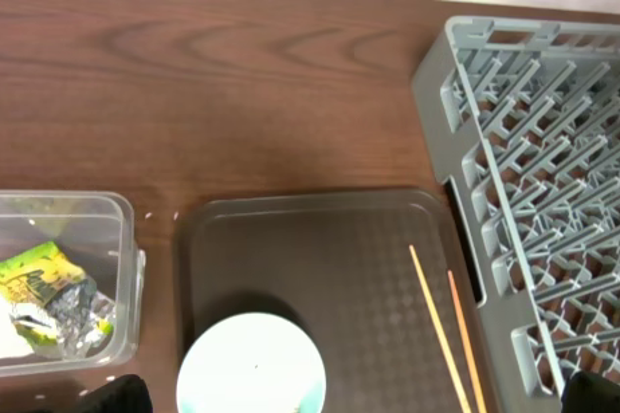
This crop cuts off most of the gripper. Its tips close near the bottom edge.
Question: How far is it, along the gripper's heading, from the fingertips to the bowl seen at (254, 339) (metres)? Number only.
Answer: 0.240

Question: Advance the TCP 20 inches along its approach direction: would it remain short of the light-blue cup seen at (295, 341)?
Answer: no

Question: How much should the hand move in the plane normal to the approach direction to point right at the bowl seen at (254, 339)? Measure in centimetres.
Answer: left by 9.2 and down by 17.8

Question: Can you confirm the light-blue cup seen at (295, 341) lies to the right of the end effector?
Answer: no

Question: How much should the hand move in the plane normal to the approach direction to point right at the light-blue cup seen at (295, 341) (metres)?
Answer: left by 0.054 and down by 0.176

